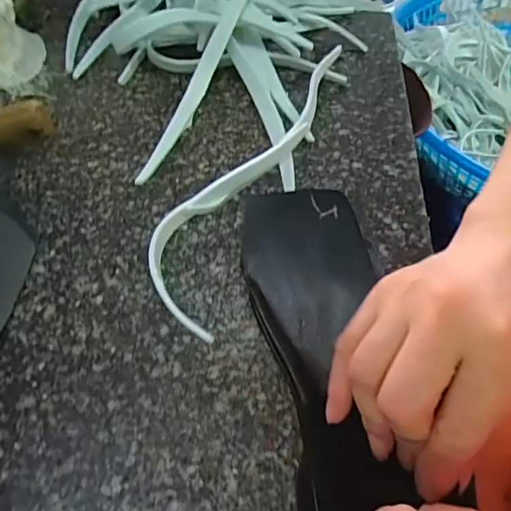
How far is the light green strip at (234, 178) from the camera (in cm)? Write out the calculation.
Edges: (339, 45), (201, 340)
Real size ≈ 22.5 cm
Size in the image = √((339 - 201)² + (340 - 45)²) = 326 px
Focal length ≈ 470 px
Distance = focal length × real size / size in the image = 470 × 22.5 / 326 = 32.4 cm
